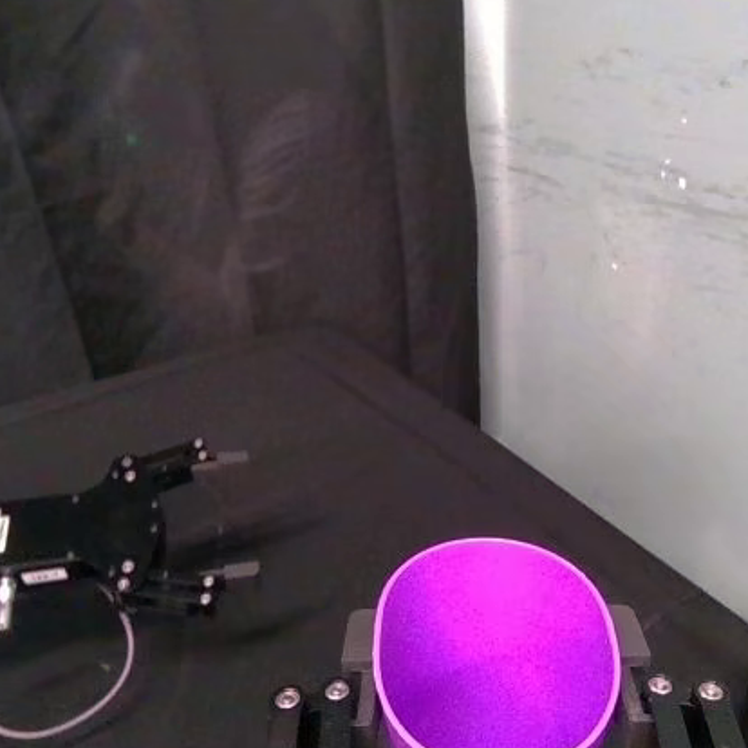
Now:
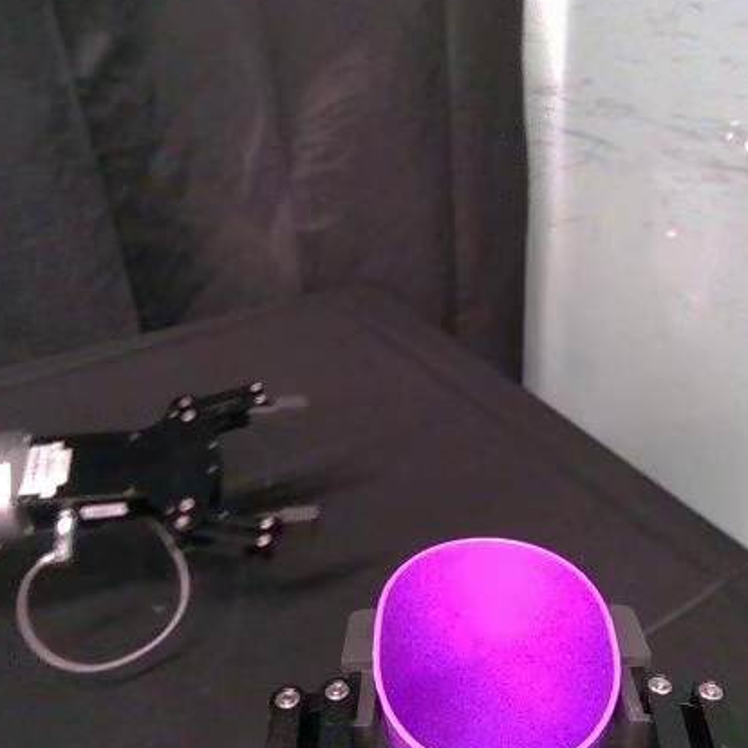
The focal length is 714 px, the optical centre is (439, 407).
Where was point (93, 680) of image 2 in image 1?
[39, 745]
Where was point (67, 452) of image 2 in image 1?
[5, 520]
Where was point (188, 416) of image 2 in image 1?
[130, 476]
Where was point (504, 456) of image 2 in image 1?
[453, 494]
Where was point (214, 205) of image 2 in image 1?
[163, 251]
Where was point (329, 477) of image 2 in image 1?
[280, 523]
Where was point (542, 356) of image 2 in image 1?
[499, 385]
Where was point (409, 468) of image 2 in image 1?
[359, 511]
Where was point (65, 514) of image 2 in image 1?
[5, 581]
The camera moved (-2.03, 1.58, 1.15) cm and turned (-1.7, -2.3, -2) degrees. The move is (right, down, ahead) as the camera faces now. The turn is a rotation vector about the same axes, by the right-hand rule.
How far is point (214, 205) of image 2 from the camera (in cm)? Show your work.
Same point in image 1: (163, 251)
Lens distortion: small
With the camera's turn undone = (163, 251) rotated by (1.7, 2.3, 2) degrees = (200, 222)
Disparity in y = 222 - 205 = 17 px
Pixels from centre = 222 - 407 = -185 px
Depth = (focal length * move down - pixels from centre * move ahead) / disparity = (714 * 1.58 - (-185) * 1.15) / 17 = (1128.12 - (-212.75)) / 17 = 1340.87 / 17 = 78.9 cm
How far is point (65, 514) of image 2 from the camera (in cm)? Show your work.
Same point in image 1: (5, 581)
Lens distortion: small
With the camera's turn undone = (5, 581) rotated by (1.7, 2.3, 2) degrees = (41, 541)
Disparity in y = 541 - 514 = 27 px
Pixels from centre = 541 - 407 = 134 px
Depth = (focal length * move down - pixels from centre * move ahead) / disparity = (714 * 1.58 - 134 * 1.15) / 27 = (1128.12 - 154.1) / 27 = 974.02 / 27 = 36.1 cm
